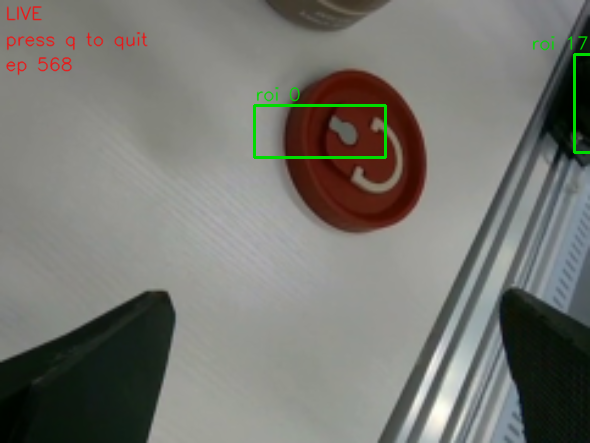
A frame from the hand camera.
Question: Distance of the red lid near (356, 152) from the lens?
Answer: ~397 mm.

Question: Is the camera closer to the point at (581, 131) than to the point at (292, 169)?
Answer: No.

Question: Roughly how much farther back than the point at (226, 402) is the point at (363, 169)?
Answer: ~62 mm.

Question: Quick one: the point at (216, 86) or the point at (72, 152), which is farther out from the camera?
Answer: The point at (216, 86).

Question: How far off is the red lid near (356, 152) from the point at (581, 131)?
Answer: ~314 mm.

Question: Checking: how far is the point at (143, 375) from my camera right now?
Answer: ~130 mm.

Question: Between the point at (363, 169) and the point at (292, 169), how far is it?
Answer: ~52 mm.

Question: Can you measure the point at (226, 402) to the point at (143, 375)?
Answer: ~217 mm.

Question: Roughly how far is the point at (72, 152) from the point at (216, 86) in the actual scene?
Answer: ~100 mm.

